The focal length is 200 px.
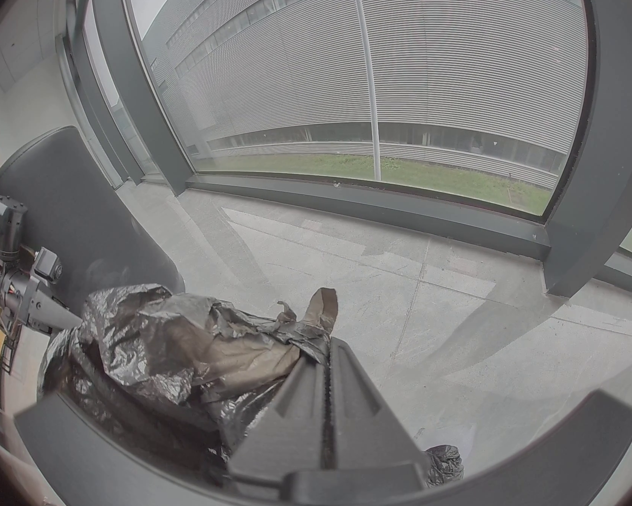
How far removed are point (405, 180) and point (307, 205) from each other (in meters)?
0.25

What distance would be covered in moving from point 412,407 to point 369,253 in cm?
27.0

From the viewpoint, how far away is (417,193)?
385mm

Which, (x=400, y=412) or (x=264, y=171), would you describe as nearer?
(x=400, y=412)

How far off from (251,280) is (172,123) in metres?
0.90

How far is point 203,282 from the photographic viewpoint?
438 mm

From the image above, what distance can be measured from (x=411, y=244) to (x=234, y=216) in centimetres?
51.4

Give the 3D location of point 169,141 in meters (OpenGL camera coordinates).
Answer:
(-0.717, 0.526, -0.729)

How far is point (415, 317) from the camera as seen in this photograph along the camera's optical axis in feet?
0.92

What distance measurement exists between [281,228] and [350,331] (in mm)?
304

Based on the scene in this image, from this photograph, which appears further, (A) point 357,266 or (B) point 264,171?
(B) point 264,171

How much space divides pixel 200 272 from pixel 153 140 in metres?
0.76

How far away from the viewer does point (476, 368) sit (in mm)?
207

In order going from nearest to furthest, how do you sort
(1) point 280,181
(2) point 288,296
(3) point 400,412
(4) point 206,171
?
1. (3) point 400,412
2. (2) point 288,296
3. (1) point 280,181
4. (4) point 206,171

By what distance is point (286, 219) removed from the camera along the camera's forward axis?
0.51 m

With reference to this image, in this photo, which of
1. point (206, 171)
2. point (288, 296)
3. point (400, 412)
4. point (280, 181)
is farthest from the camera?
point (206, 171)

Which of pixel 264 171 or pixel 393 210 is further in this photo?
pixel 264 171

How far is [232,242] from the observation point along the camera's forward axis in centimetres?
50.9

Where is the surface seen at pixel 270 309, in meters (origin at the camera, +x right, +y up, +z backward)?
(-0.084, -0.105, -0.355)

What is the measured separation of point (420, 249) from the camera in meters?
0.35

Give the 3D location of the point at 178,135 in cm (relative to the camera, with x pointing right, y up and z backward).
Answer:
(-66.2, 54.5, -72.4)

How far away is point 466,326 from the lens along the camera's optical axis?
246mm

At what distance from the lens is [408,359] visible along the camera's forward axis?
247 mm
